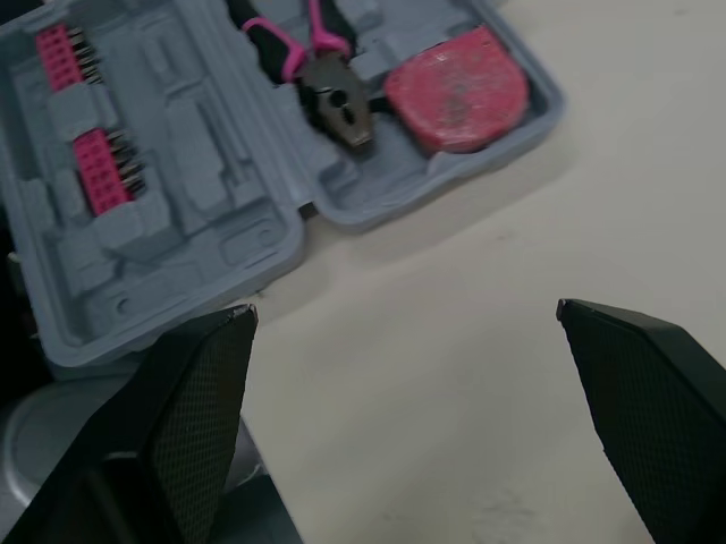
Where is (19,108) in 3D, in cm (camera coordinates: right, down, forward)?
(-18.6, -8.8, 23.5)

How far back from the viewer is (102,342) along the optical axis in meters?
0.187

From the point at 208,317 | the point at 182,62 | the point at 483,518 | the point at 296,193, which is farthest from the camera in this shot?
the point at 182,62

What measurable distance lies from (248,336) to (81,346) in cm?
13.6

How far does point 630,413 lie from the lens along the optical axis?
7.5cm

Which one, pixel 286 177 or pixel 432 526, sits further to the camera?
pixel 286 177

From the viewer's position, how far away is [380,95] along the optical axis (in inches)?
8.63

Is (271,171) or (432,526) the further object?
(271,171)

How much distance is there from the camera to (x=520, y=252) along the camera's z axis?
0.638 feet

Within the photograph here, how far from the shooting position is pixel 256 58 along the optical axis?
22.7 centimetres

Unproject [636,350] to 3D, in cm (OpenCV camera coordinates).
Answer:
(4.5, 1.3, 7.3)

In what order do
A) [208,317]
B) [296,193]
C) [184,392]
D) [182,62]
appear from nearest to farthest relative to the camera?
[184,392] → [208,317] → [296,193] → [182,62]

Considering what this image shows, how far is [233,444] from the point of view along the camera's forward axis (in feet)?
0.269

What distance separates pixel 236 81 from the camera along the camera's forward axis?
22.3 centimetres

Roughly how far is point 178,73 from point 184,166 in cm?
6.3

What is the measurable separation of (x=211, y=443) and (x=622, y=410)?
0.070m

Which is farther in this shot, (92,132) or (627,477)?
(92,132)

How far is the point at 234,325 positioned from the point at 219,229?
128 millimetres

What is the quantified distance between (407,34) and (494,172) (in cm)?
8.9

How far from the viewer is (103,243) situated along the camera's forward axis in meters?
0.200

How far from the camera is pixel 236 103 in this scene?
0.218 m

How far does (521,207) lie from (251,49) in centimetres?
16.0

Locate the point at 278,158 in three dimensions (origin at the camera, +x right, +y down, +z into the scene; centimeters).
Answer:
(-4.0, -5.4, 20.7)
